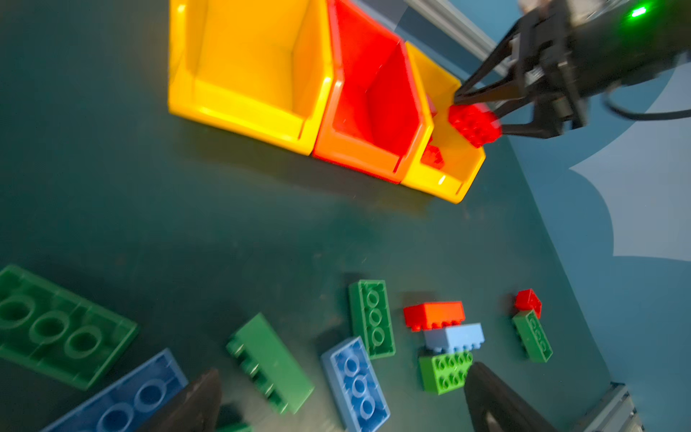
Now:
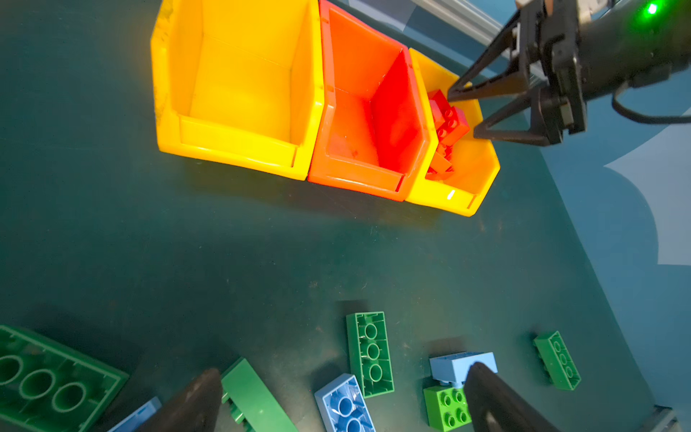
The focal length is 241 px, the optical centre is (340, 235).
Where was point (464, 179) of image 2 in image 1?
[453, 167]
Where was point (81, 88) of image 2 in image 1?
[82, 43]
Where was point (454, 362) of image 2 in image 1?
[447, 330]
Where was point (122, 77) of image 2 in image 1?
[125, 38]
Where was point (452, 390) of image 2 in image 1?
[445, 357]
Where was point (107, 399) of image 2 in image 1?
[121, 347]
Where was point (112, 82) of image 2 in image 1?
[115, 42]
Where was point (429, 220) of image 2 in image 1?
[421, 205]
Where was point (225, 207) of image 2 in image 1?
[232, 176]
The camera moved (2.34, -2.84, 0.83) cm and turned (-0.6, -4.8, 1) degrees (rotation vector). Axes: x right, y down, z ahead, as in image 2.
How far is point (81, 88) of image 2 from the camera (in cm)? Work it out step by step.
In image 1: (82, 43)
Lens distortion: small, but non-square pixels can throw off triangulation
Estimated depth: about 20.2 cm
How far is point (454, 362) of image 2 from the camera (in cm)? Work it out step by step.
In image 1: (447, 330)
Lens distortion: small, but non-square pixels can throw off triangulation
Estimated depth: about 23.7 cm
